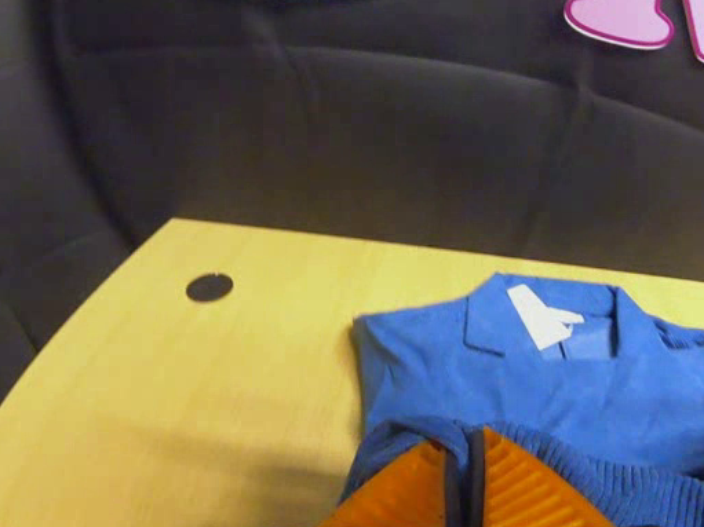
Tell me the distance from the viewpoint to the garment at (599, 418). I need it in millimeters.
around 301 mm
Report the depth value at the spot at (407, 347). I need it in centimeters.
around 38.2 cm
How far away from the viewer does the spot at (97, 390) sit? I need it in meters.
around 0.347 m
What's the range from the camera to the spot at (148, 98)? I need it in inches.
around 19.6 in
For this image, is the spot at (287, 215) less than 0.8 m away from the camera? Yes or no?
yes
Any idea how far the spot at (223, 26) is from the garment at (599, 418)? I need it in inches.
around 23.2 in
